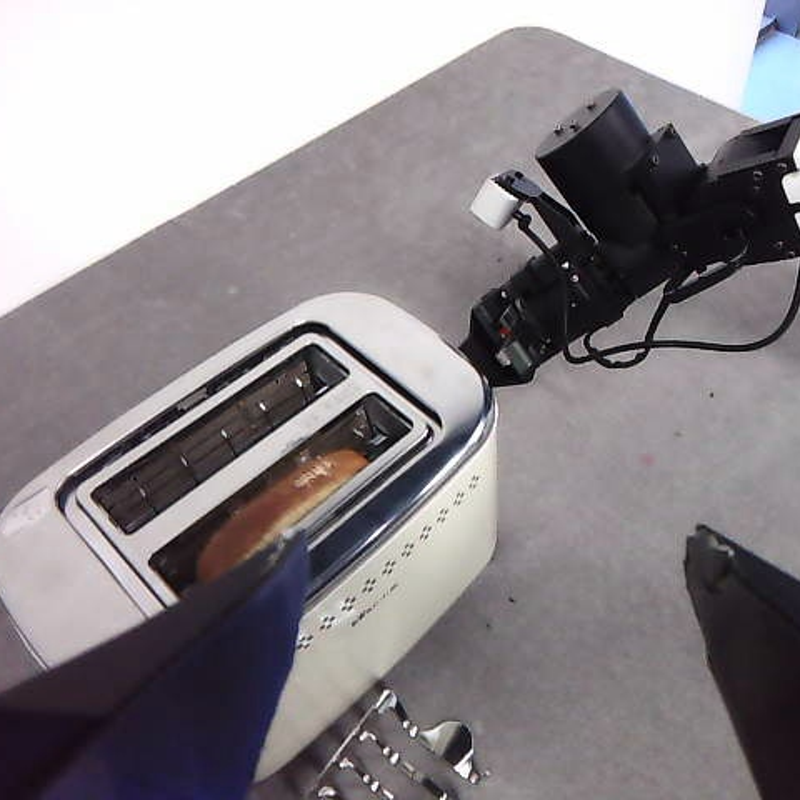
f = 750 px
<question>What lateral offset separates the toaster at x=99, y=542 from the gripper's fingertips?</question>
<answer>Just about 19.1 centimeters left.</answer>
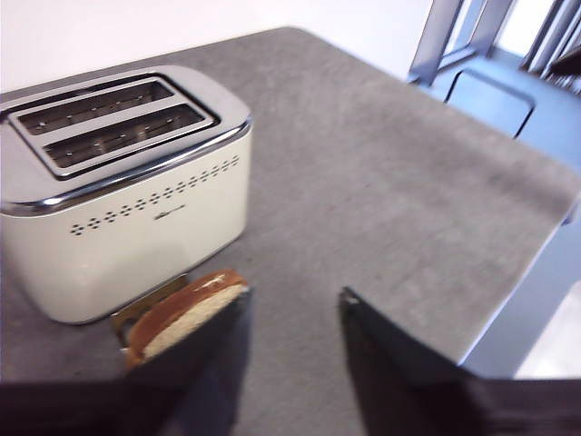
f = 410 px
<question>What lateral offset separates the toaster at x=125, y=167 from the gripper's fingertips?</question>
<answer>Just about 14.0 centimeters left.</answer>
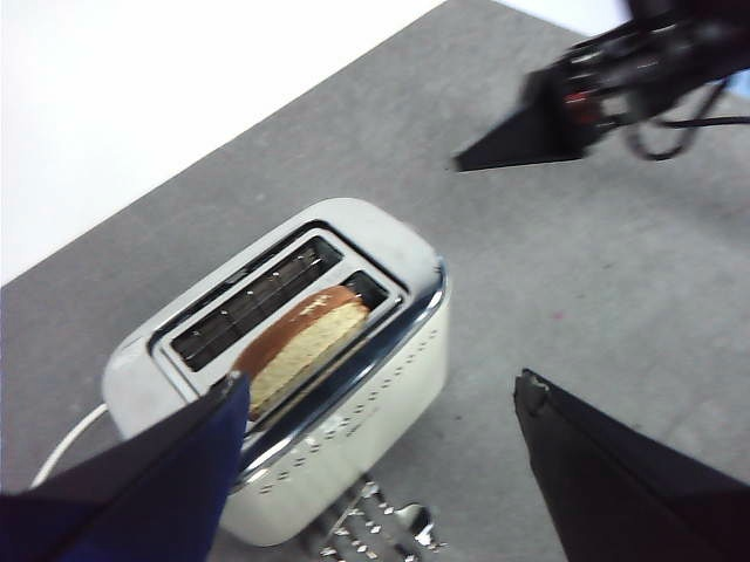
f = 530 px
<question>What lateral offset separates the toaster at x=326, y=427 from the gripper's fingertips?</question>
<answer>Just about 3.9 centimeters left.</answer>
